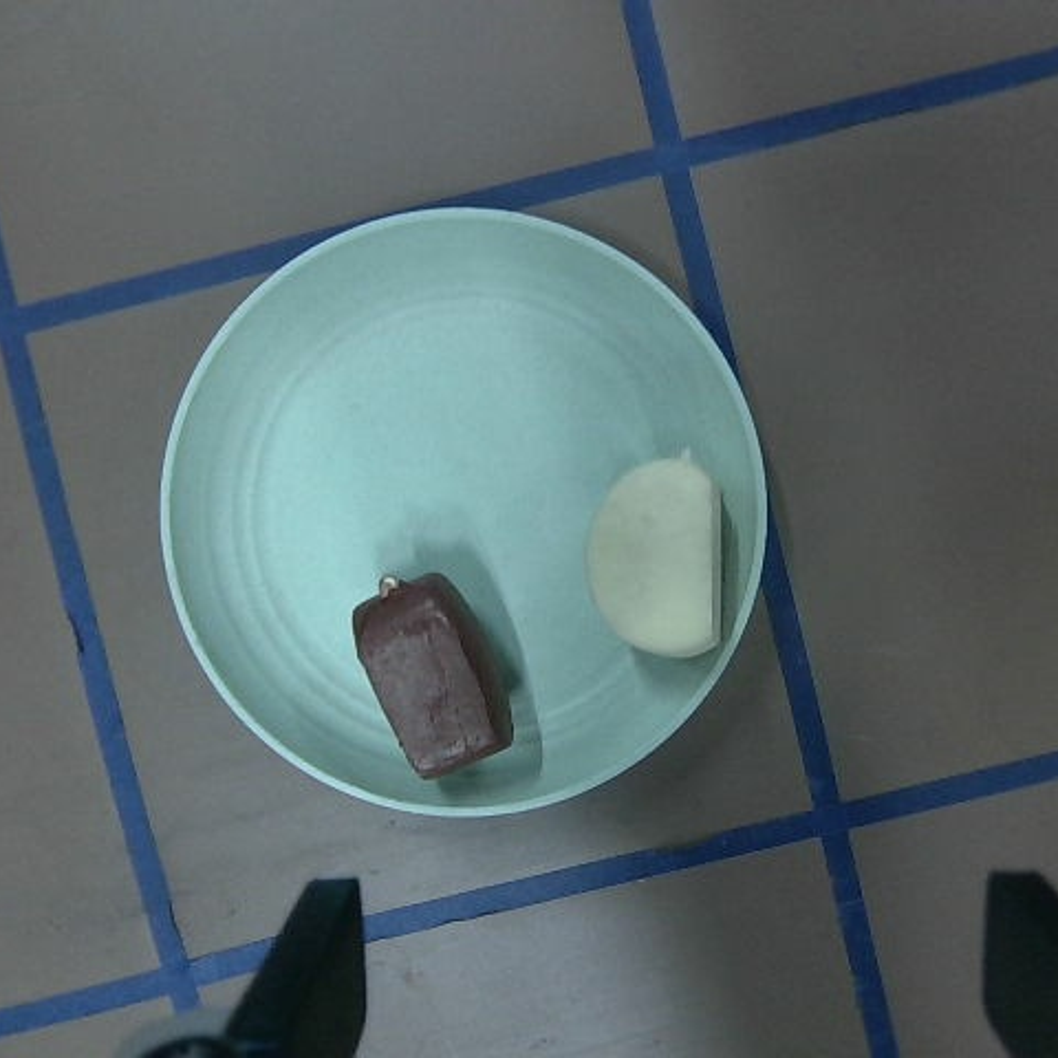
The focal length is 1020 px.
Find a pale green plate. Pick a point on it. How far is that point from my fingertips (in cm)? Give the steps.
Where the fingertips would meet: at (666, 898), depth: about 16.0 cm
Pale green plate: at (433, 395), depth: about 35.7 cm
Forward = object depth - fingertip depth = 35.7 - 16.0 = 19.7 cm
Right of the fingertips: about -6.7 cm
Down from the fingertips: about -10.5 cm
Straight-line distance = sqrt(forward^2 + right^2 + down^2) = sqrt(19.7^2 + (-6.7)^2 + (-10.5)^2) = 23.3 cm
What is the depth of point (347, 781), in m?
0.340
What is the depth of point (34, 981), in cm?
36.9
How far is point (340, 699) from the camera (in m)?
0.359
